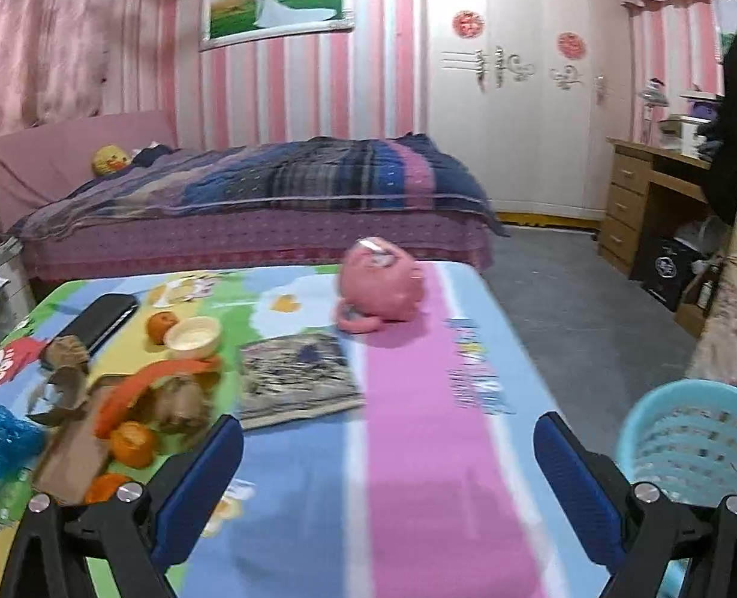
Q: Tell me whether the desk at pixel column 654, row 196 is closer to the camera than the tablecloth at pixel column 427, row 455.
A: No
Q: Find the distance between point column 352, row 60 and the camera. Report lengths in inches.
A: That's 99.5 inches.
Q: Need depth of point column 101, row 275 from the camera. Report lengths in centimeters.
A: Point column 101, row 275 sits about 121.6 centimeters away.
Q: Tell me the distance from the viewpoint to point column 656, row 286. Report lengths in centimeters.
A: The camera is 145.2 centimeters from point column 656, row 286.
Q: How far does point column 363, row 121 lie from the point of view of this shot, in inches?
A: Looks like 109.1 inches.
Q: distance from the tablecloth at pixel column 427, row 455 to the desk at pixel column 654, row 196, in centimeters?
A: Just about 195.9 centimeters.
